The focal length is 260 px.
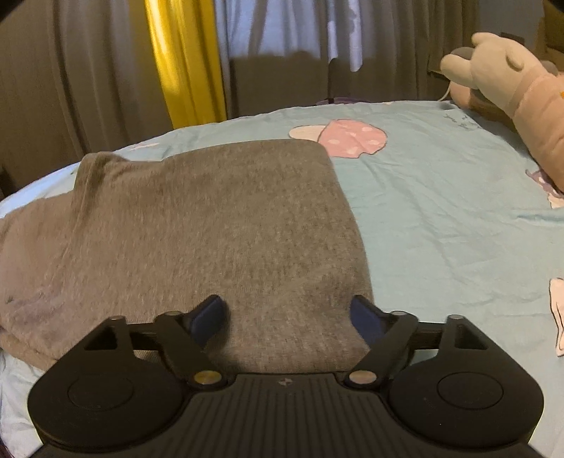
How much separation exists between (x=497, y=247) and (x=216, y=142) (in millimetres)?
396

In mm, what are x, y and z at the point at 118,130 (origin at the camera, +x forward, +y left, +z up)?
(952, 762, 504)

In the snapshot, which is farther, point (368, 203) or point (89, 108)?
point (89, 108)

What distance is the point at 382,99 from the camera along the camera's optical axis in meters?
1.09

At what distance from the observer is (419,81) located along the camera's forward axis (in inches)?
40.18

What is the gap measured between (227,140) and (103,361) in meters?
0.38

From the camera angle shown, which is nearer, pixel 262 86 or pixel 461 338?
pixel 461 338

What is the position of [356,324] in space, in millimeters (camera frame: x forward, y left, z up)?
(121, -34, -41)

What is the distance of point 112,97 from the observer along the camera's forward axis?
846 mm

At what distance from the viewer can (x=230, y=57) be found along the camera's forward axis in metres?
0.93

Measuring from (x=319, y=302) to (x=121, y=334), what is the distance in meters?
0.10

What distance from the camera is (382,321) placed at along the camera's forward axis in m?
0.10

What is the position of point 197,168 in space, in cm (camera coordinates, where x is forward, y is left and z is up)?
(22.1, 7.8, 6.5)

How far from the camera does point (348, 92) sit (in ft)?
3.48

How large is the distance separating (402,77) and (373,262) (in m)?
1.27

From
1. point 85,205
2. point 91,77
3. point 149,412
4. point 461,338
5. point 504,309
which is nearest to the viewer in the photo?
point 149,412

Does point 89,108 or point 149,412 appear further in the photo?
point 89,108

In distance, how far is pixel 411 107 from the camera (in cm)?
44.2

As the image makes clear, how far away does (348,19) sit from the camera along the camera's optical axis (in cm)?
83.8

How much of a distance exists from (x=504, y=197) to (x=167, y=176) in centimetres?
36.1

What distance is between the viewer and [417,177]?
10.27 inches

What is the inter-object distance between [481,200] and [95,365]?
0.32 metres

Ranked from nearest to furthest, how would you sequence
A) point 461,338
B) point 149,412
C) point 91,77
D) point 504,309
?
point 149,412
point 461,338
point 504,309
point 91,77
